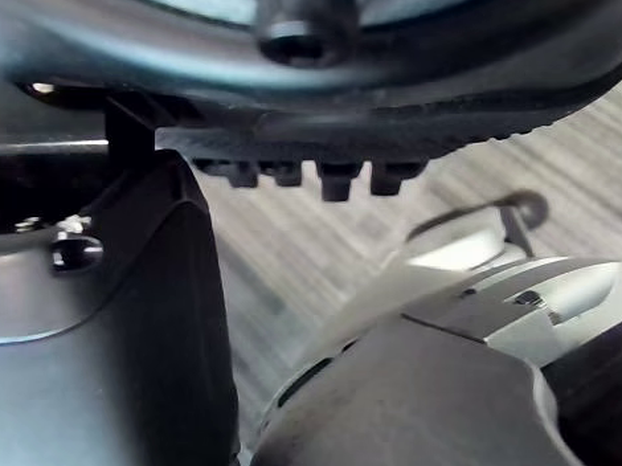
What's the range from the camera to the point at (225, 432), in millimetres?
81 mm
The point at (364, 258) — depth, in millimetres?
641 mm
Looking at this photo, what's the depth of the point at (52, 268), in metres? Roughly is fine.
0.04 m
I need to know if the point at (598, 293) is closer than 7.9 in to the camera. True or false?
true
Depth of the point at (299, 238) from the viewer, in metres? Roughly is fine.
0.67 m
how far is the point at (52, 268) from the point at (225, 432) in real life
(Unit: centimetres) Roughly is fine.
5 cm
